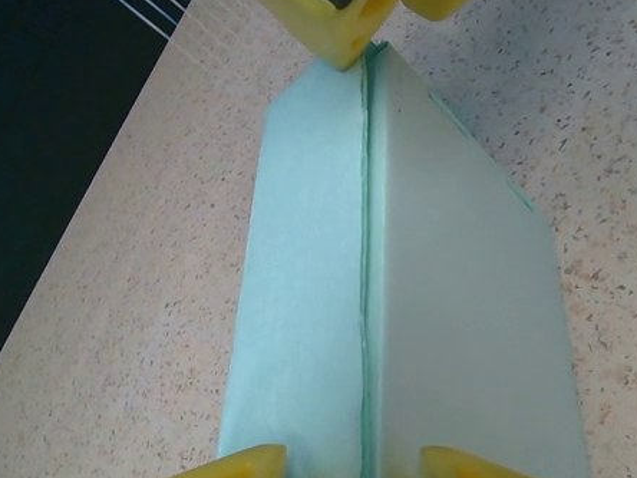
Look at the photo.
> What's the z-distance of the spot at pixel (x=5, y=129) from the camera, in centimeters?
about 52 cm
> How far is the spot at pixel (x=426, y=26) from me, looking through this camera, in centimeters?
about 31 cm
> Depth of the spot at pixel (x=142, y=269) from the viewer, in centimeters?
about 41 cm
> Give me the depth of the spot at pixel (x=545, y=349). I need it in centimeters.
about 16 cm
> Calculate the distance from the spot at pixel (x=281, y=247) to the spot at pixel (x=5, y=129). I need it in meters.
about 0.49 m
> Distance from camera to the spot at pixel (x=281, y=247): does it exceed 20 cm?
no
